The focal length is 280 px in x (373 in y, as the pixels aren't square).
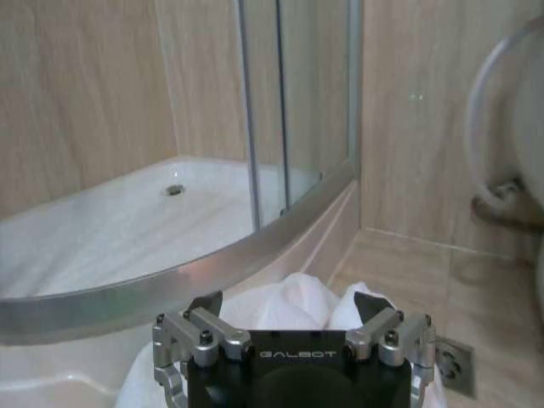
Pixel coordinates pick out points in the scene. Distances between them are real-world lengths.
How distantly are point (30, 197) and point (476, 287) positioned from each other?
1257 millimetres

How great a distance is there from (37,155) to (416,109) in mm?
1122

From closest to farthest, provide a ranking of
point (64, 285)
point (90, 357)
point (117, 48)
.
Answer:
point (90, 357) < point (64, 285) < point (117, 48)

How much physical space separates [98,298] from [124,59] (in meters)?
0.88

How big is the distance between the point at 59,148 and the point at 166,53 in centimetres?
47.2

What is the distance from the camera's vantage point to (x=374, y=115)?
2.502 ft

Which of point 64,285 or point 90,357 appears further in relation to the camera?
point 64,285

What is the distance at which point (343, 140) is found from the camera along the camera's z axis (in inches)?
31.12

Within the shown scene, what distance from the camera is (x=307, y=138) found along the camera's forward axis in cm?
64.3

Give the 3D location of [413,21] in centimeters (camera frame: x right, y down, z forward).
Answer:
(33.5, -33.9, 66.3)

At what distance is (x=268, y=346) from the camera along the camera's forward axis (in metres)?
0.14

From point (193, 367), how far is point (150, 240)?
26.92 inches

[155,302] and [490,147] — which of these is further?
[490,147]

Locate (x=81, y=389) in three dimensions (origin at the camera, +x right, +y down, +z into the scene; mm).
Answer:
(-296, 207, 421)

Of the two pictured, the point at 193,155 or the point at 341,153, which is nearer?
the point at 341,153

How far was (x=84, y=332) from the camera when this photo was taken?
16.52 inches

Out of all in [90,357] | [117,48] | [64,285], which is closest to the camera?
[90,357]

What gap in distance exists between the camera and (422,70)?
0.68 metres

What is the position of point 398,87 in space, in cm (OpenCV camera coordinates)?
(32.1, -23.6, 71.4)

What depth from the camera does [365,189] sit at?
826 millimetres

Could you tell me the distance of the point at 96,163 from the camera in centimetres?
101.9

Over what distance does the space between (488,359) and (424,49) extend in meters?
0.52

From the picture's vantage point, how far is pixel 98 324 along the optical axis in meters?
0.42
